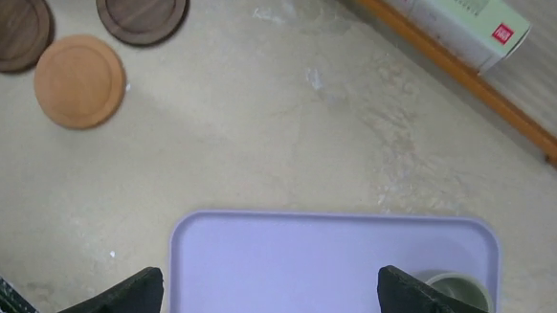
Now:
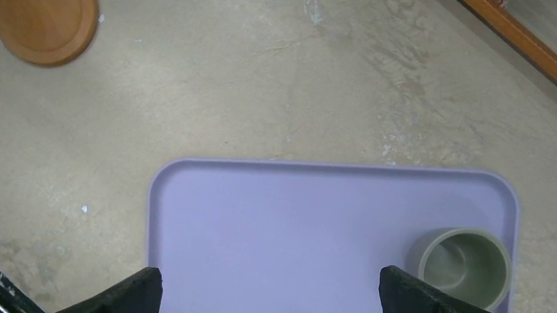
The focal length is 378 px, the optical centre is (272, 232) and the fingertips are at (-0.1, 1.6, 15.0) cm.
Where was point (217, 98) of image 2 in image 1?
[230, 155]
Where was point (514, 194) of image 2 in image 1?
[496, 238]
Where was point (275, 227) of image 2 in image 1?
[283, 267]
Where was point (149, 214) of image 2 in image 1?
[171, 259]
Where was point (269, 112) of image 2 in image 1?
[276, 167]
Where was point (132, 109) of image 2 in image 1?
[155, 166]
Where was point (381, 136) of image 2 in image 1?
[376, 187]
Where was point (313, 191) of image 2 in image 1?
[317, 236]
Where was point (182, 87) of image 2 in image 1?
[198, 146]
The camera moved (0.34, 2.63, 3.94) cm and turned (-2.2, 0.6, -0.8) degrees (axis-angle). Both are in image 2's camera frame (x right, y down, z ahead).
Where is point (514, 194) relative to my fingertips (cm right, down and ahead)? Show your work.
In image 1: (496, 238)
Lens distortion: small
Without the rotation = (496, 238) rotated by (2.2, -0.6, 0.8) degrees = (491, 227)
Parallax in y = 227 - 194 = 33 px
Pixels from centre = 227 - 232 = -5 px
Depth = (focal length × move down - pixels from centre × move ahead) / parallax = (378 × 2.63 - (-5) × 3.94) / 33 = (994.14 - (-19.7)) / 33 = 1013.84 / 33 = 30.7 cm
Right of the camera ≈ 20.0 cm
Down from the camera ≈ -3.1 cm
From the fingertips = (right, down, depth) - fingertips = (20.0, -3.1, 30.7) - (-0.1, 1.6, 15.0) = (20.1, -4.7, 15.7) cm
Would the fingertips close on that exact spot? no
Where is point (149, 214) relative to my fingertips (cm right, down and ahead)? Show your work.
In image 1: (171, 259)
Lens distortion: small
Without the rotation = (171, 259) rotated by (2.2, -0.6, 0.8) degrees = (167, 243)
Parallax in y = 243 - 214 = 29 px
Pixels from centre = 243 - 232 = 11 px
Depth = (focal length × move down - pixels from centre × move ahead) / parallax = (378 × 2.63 - 11 × 3.94) / 29 = (994.14 - 43.34) / 29 = 950.8 / 29 = 32.8 cm
Right of the camera = (x - centre x) × depth / focal length = (149 - 272) × 32.8 / 378 = -10.7 cm
Down from the camera = (y - centre y) × depth / focal length = (214 - 232) × 32.8 / 378 = -1.6 cm
From the fingertips = (right, down, depth) - fingertips = (-10.7, -1.6, 32.8) - (-0.1, 1.6, 15.0) = (-10.6, -3.2, 17.8) cm
Would the fingertips close on that exact spot? no
